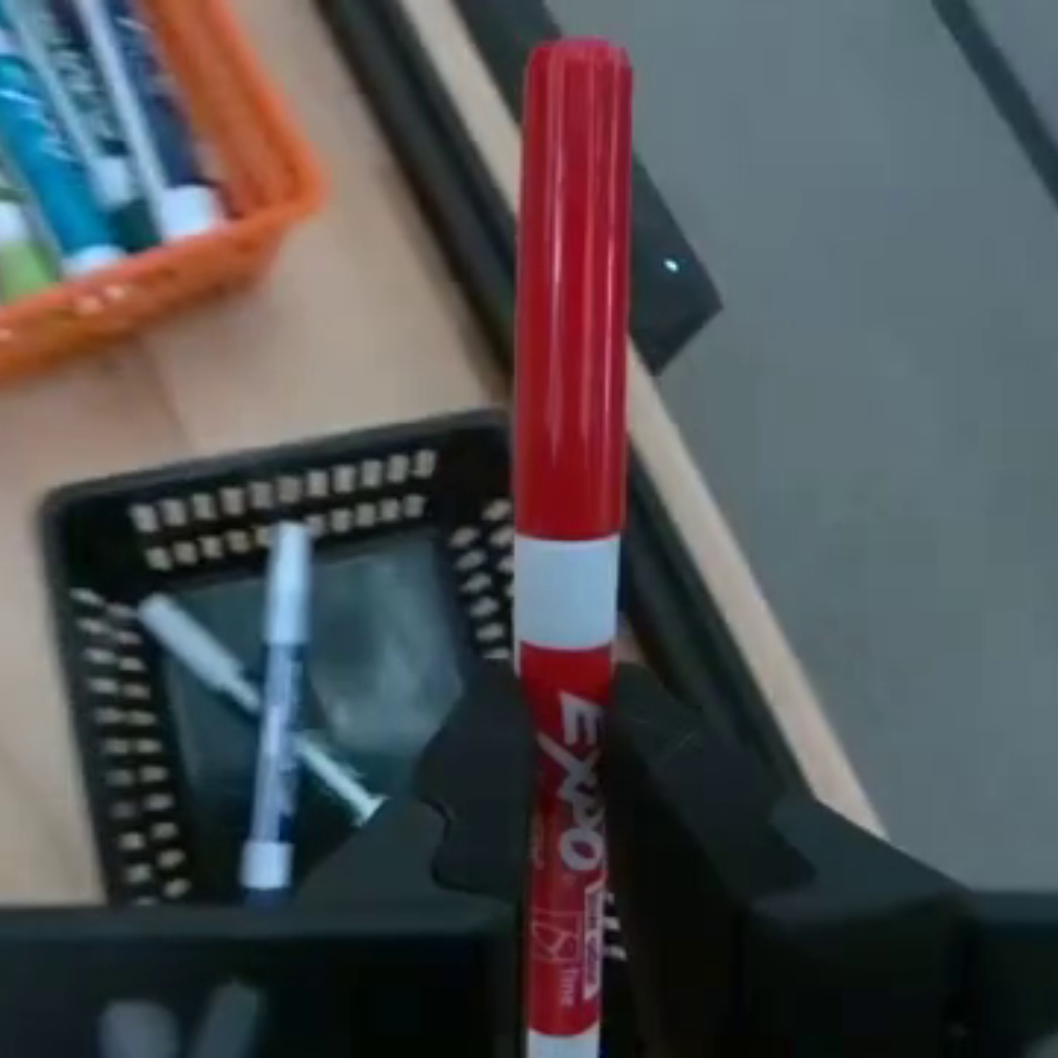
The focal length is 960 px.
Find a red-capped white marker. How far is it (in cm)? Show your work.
Pixel: (574, 351)
Edge pixels: (515, 547), (618, 549)
Size in pixels = sqrt((618 - 515)^2 + (549 - 547)^2) = 103 px
True size: about 1.0 cm
Depth = focal length * true size / size in pixels = 960 * 1.0 / 103 = 9.3 cm
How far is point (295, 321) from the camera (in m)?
0.286
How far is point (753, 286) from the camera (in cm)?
137.0
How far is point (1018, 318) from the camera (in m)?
1.468
